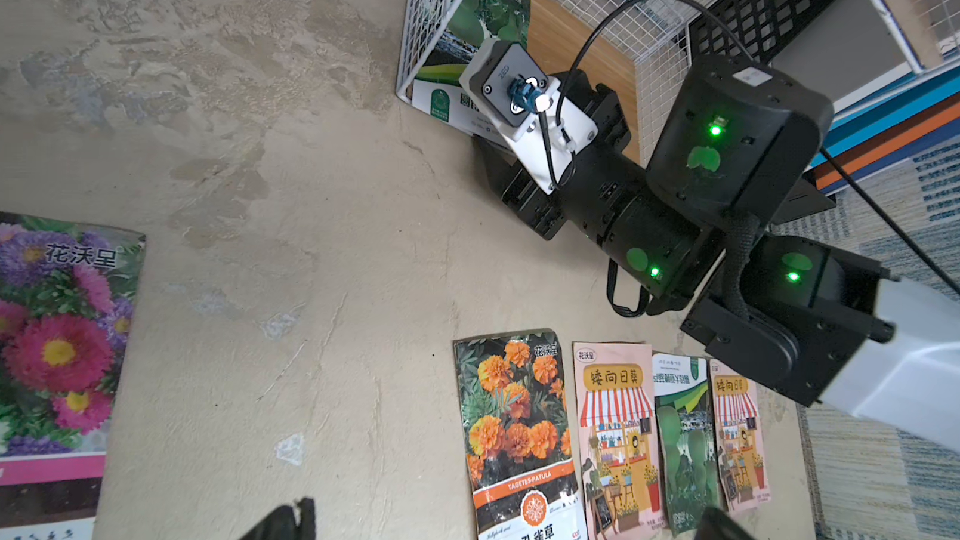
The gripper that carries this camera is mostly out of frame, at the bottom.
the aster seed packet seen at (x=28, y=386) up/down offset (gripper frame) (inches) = down 1.1
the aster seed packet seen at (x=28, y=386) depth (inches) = 7.2
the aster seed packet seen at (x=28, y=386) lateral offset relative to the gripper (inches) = left 8.5
